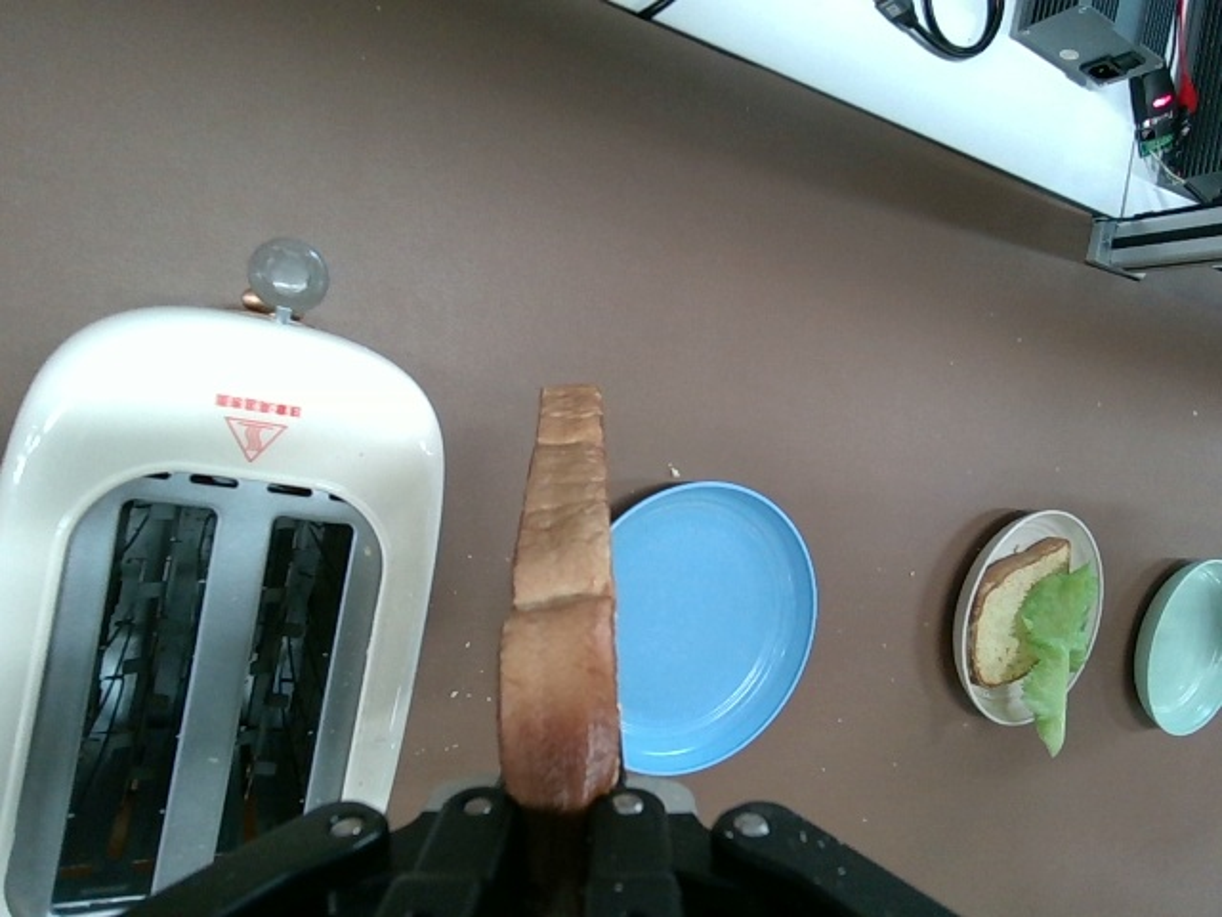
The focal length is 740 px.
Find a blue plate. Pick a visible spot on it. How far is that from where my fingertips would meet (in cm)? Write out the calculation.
Where the fingertips would meet: at (571, 746), depth: about 16.4 cm
Blue plate: at (707, 631), depth: about 51.1 cm
Forward = object depth - fingertip depth = 51.1 - 16.4 = 34.7 cm
Right of the fingertips: about 7.2 cm
Down from the fingertips: about 5.1 cm
Total distance = sqrt(forward^2 + right^2 + down^2) = sqrt(34.7^2 + 7.2^2 + 5.1^2) = 35.8 cm
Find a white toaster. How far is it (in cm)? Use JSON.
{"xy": [249, 459], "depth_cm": 22.7}
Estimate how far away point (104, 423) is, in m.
0.207
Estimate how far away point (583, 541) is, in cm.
14.7
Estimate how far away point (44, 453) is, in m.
0.203
